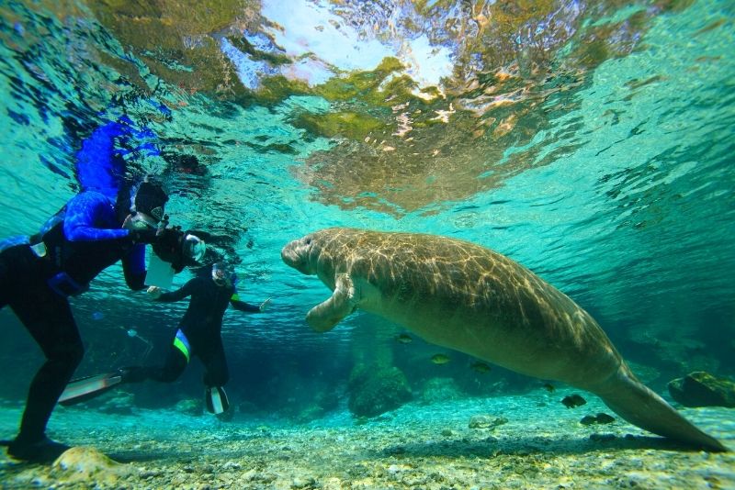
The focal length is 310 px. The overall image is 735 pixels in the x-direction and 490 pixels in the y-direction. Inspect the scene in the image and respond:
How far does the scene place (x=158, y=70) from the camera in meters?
6.11

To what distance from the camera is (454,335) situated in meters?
4.11

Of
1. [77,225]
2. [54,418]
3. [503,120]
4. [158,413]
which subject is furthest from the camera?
[158,413]

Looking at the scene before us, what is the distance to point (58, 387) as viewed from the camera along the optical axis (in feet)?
13.1

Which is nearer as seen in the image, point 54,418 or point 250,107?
point 250,107

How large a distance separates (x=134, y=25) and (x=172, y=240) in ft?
13.4

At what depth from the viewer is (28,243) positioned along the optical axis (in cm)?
410

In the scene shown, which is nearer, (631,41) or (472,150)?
(631,41)

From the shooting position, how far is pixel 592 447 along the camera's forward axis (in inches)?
172

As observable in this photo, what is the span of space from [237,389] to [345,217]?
79.4 feet

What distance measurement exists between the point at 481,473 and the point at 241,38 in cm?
758

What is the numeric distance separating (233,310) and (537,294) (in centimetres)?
1979

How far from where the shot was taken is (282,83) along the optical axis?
6.68m

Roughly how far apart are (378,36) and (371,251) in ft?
13.9

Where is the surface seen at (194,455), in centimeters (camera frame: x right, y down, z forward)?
(-287, 350, 521)

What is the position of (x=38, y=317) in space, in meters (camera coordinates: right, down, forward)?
(-4.12, 0.90, 3.93)

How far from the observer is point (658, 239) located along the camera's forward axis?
54.6ft

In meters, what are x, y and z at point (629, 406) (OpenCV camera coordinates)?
(3.74, 2.31, 4.48)

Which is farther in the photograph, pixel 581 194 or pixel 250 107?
pixel 581 194

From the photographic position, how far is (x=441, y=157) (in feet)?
30.8

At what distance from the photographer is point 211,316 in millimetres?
8250

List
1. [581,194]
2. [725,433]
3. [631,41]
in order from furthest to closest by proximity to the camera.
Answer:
[581,194] > [631,41] > [725,433]

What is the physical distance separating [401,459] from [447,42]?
7208mm
